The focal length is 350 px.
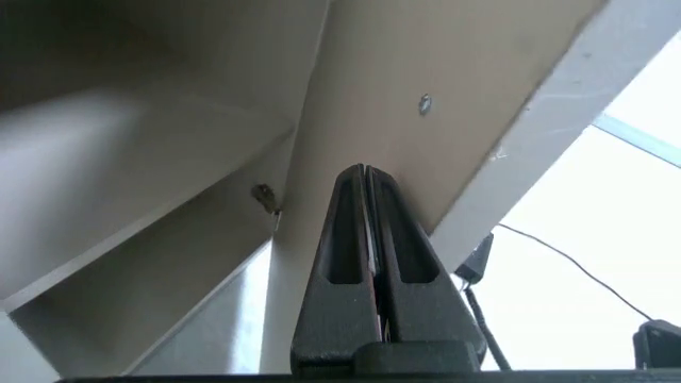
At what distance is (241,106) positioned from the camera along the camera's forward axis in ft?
1.725

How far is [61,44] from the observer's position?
1.557ft

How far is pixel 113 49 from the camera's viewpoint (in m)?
0.506

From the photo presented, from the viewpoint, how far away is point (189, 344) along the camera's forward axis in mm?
646

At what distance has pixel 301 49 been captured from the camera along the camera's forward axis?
1.514 ft

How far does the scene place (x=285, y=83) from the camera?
502 millimetres

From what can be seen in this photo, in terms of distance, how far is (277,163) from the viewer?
0.591 meters

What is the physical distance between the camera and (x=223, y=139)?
46.1cm

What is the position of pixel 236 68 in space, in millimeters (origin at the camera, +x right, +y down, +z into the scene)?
(-161, -191, 519)

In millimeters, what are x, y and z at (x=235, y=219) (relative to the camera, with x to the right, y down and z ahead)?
(-218, 50, 697)

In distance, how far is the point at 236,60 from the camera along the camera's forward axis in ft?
1.680

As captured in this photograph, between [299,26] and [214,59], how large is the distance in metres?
0.165

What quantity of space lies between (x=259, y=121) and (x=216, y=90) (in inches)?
3.43

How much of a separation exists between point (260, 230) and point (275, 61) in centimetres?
34.2

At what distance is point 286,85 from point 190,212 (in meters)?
0.338

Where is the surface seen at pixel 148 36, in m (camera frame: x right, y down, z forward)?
(-0.318, -0.258, 0.554)
